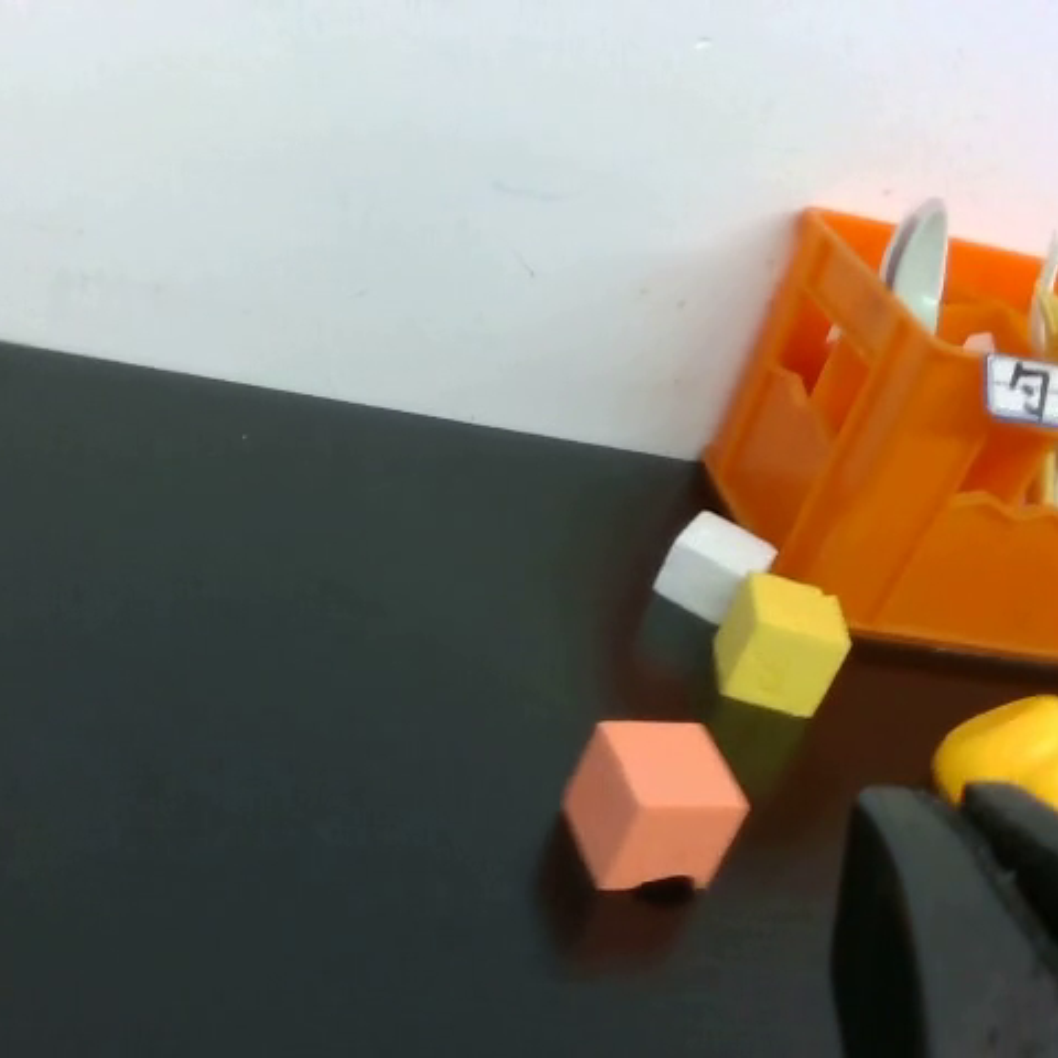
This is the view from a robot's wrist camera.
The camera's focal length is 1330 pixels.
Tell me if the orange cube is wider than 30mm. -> Yes
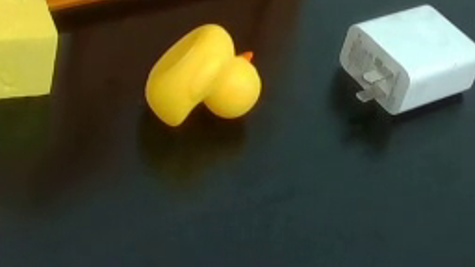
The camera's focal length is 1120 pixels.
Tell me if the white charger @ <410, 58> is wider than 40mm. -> Yes
